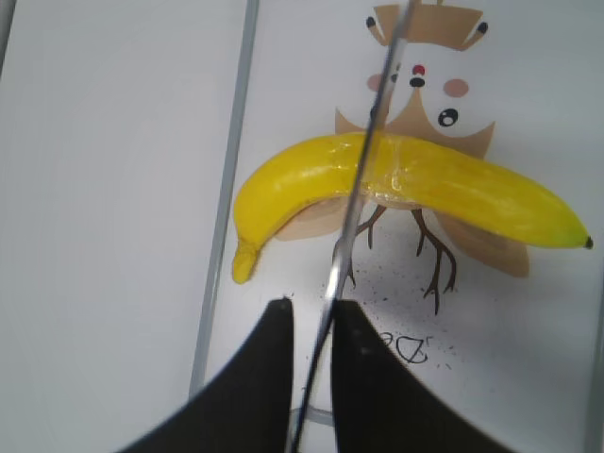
(1) Which is the more distant of the spot at pixel x=431, y=420 and the spot at pixel x=579, y=394? Format: JSON
Solution: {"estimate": "spot at pixel x=579, y=394"}
(2) Which is the more distant of the spot at pixel x=119, y=328 and the spot at pixel x=500, y=385? Format: JSON
Solution: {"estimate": "spot at pixel x=119, y=328"}
(3) Which is the more distant of the spot at pixel x=315, y=343 and the spot at pixel x=66, y=121? Format: JSON
Solution: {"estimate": "spot at pixel x=66, y=121"}
(4) Please give distance of the spot at pixel x=431, y=420 from the spot at pixel x=66, y=121. In meters, please. No need to be exact. Format: JSON
Solution: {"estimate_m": 0.32}
(5) I'd like the distance from the camera to the spot at pixel x=532, y=99. In meters, please. No need to be exact. Format: JSON
Solution: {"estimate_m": 0.26}
